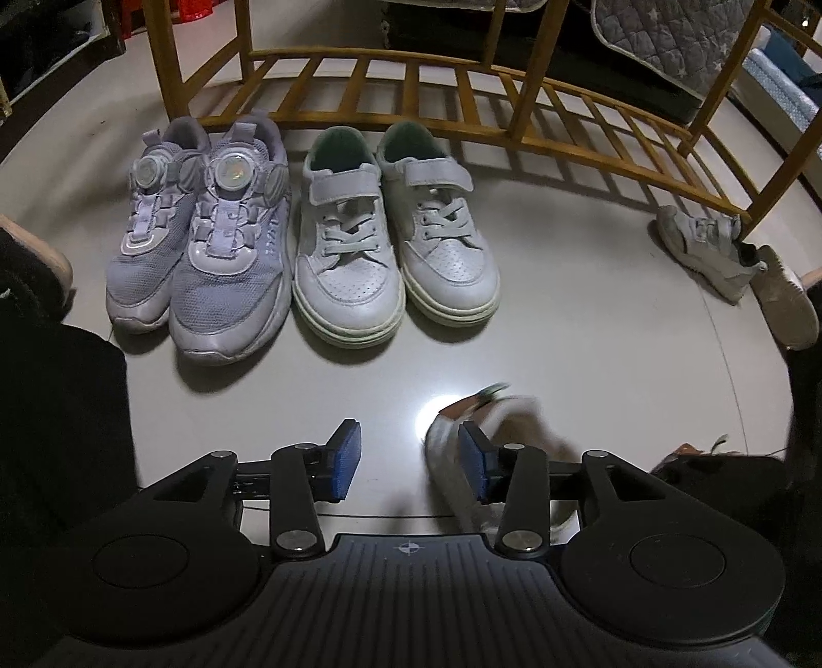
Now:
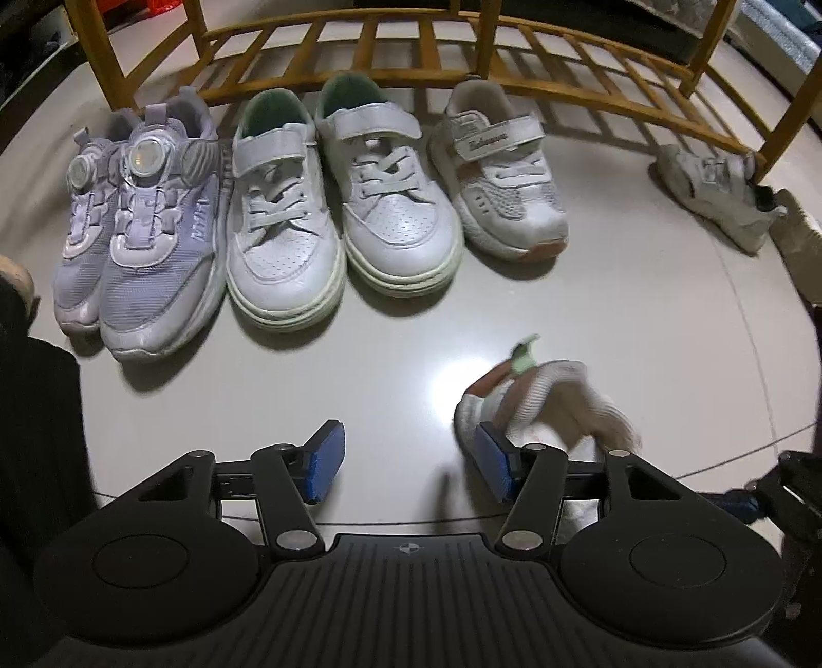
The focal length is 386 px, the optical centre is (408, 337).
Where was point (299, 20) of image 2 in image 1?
[345, 54]
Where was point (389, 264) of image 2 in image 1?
[446, 298]
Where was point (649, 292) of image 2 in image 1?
[645, 334]
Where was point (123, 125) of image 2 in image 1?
[184, 132]
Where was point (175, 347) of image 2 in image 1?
[247, 353]
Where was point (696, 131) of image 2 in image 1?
[692, 193]
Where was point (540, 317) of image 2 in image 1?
[559, 350]
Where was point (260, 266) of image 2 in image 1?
[335, 289]
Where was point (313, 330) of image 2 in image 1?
[376, 349]
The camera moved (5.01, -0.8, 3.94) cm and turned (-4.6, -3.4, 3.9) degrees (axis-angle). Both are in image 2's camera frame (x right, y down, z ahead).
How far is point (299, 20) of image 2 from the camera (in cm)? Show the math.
Same point in image 1: (345, 54)
Lens distortion: too large to triangulate
Depth by eye ≈ 36.0 cm
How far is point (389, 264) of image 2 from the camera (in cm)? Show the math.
Same point in image 1: (446, 298)
Lens distortion: small
With the camera's turn undone = (446, 298) rotated by (4.6, 3.4, -3.9) degrees = (466, 263)
Disparity in x = 466 - 389 = 77 px
Pixels from centre = 466 - 408 = 58 px
Depth = (focal length · move right - pixels from centre · move ahead) / disparity = (386 · 5.01 - 58 · 3.94) / 77 = (1933.86 - 228.52) / 77 = 1705.34 / 77 = 22.1 cm
